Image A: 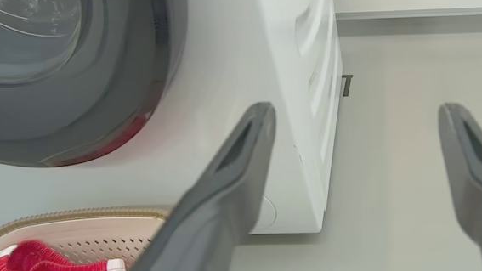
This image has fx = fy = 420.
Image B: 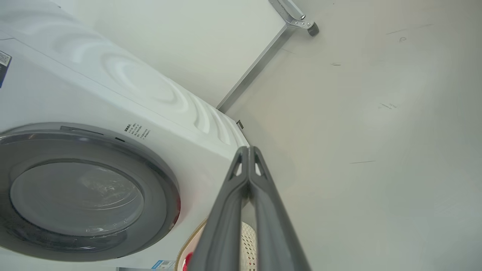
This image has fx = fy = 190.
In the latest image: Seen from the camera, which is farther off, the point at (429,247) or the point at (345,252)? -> point at (345,252)
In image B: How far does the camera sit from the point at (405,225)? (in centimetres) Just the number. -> 34.4
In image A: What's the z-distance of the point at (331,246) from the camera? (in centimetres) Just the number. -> 60.5
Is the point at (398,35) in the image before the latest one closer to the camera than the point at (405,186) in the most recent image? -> No
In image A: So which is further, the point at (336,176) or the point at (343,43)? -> point at (343,43)
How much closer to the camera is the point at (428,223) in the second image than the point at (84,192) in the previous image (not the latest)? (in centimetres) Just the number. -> 30.4
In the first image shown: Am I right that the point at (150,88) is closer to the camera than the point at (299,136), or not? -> Yes
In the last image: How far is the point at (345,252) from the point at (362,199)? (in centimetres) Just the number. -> 12.4
